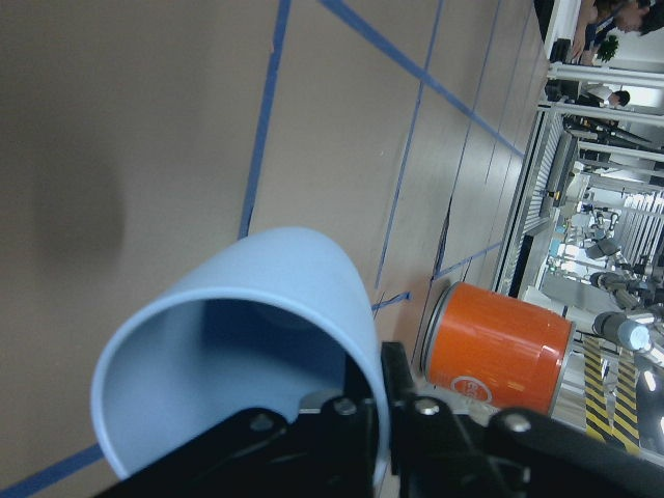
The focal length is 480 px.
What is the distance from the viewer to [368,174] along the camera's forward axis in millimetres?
404

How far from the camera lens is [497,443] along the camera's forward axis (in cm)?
10.5

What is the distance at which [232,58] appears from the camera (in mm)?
245

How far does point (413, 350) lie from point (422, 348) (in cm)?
3.6

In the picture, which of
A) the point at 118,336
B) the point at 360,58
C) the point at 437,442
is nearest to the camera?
the point at 437,442

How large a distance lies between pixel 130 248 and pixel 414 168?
32.7 cm

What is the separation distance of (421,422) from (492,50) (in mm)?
608

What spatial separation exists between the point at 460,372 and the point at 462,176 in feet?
0.859

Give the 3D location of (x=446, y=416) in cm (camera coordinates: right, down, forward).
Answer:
(2.5, 3.8, 10.9)

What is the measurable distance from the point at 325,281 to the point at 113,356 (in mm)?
63

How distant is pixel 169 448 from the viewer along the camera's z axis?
15.1 centimetres

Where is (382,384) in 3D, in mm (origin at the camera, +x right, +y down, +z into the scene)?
(12, 35, 125)

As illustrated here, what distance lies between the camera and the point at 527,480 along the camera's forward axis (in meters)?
0.099

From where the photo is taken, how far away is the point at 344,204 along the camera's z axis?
0.382 meters

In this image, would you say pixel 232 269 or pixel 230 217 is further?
pixel 230 217

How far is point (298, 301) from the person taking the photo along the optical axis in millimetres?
123

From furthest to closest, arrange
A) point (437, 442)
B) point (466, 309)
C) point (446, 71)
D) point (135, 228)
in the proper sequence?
1. point (466, 309)
2. point (446, 71)
3. point (135, 228)
4. point (437, 442)

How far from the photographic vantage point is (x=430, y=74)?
46.1 centimetres

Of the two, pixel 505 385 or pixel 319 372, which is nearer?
pixel 319 372

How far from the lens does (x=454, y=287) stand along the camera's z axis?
0.698 m

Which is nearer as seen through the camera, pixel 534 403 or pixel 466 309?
pixel 534 403

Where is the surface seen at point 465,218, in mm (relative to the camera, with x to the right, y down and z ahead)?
(187, -43, 696)

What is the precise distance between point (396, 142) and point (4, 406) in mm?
347
